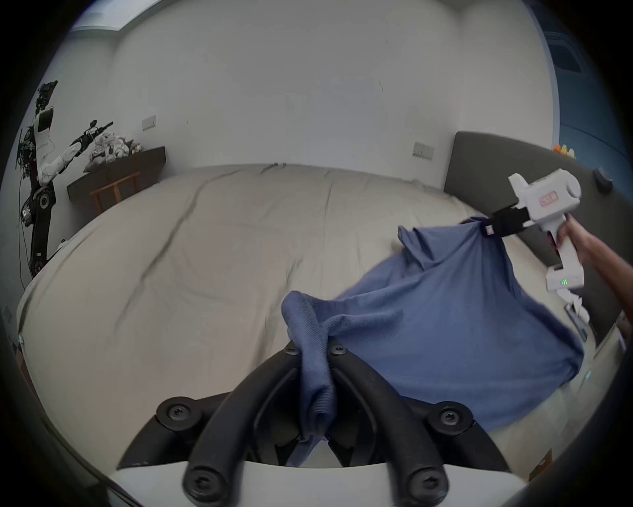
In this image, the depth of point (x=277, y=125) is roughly 40.7in.
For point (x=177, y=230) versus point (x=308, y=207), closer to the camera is point (x=177, y=230).
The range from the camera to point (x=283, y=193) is 24.5in.
